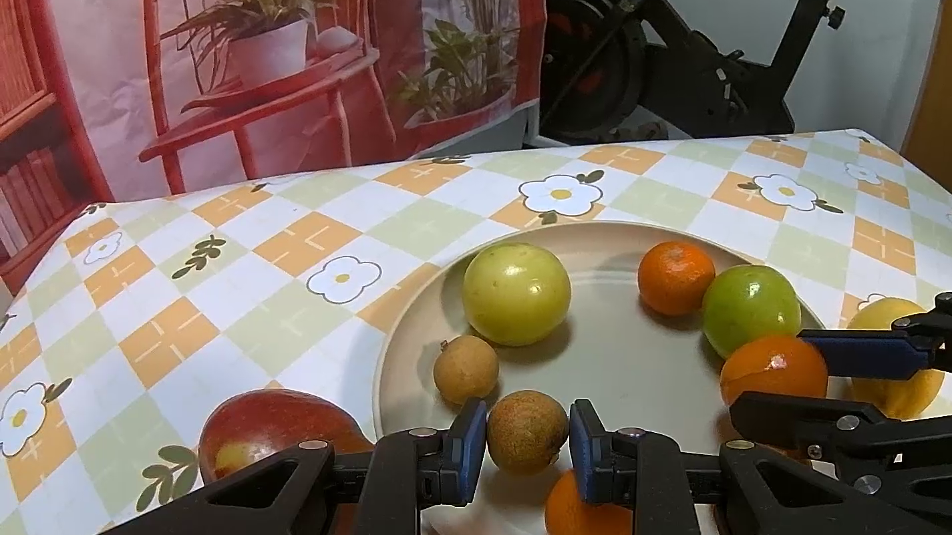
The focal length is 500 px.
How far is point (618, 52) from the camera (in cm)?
115.5
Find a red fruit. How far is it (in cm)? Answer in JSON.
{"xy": [268, 429], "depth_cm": 13.1}
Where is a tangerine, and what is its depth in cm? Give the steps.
Location: (677, 277)
Edges: (676, 240), (676, 317)
Span in the image = 317 - 240 = 77 px
Real span: about 3.7 cm
Depth = focal length * real span / span in the image = 500 * 3.7 / 77 = 24.0 cm
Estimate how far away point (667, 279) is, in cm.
22.9
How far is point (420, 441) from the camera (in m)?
0.11
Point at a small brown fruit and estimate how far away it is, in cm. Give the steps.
Location: (526, 433)
Edges: (527, 390), (527, 475)
Span in the image = 475 - 390 = 85 px
Real span: about 2.7 cm
Depth = focal length * real span / span in the image = 500 * 2.7 / 85 = 15.9 cm
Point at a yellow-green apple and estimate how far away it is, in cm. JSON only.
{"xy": [518, 294], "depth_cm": 20.9}
